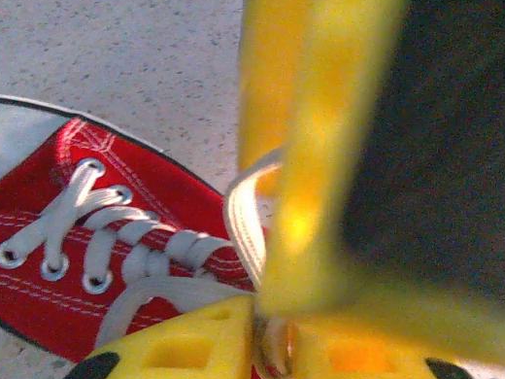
camera to the red canvas shoe @ (23, 249) distance pls
(Unit: mm) A rough figure will do. Just the number.

125

Do we move right or left to line up with the red canvas shoe @ (23, 249)?

left

